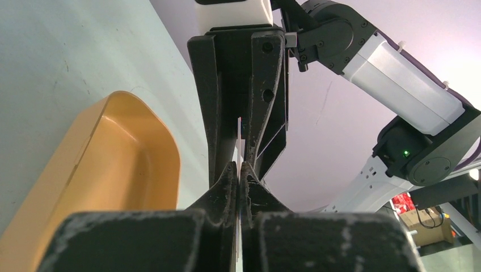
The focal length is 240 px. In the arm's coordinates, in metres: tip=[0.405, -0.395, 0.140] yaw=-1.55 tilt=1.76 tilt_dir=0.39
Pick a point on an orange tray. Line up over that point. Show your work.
Orange tray: pixel (112, 169)
Going straight down, the gripper lands at: (83, 234)
Offset right in the image ≈ -0.014 m (measured in the arm's xy plane; from this camera angle, the point appears right of the landing spot)
Offset up in the image ≈ 0.064 m
Image right, in the arm's axes = (cos(yaw), sin(yaw)) = (cos(-1.55), sin(-1.55)) = (0.021, -1.000)
Image up, in the arm's axes = (-sin(yaw), cos(yaw)) = (1.000, 0.021)
Move = offset right · image right + offset up · image up = -0.014 · (0.021, -1.000) + 0.064 · (1.000, 0.021) = (0.064, 0.015) m
Goal = tip + move = (0.405, -0.395) + (0.064, 0.015) = (0.469, -0.380) m
Distance to move = √(0.064² + 0.015²) = 0.066 m
Lined up before moving (within 0.02 m)? 0.066 ≥ 0.02, so no
